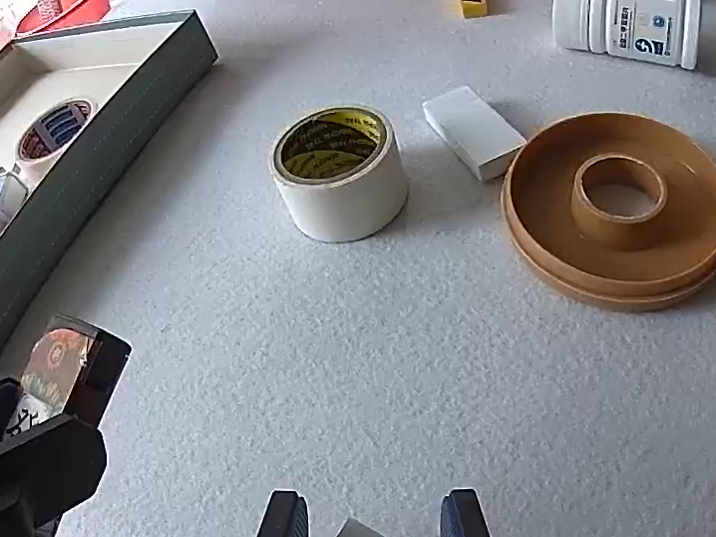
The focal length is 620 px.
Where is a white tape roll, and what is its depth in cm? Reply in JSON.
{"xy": [309, 156], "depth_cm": 23.7}
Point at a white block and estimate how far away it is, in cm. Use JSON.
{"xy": [481, 138], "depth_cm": 22.6}
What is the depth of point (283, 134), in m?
0.224
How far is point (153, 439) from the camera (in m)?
0.204
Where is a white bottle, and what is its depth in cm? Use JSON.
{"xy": [608, 16], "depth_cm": 23.0}
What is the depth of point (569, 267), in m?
0.183
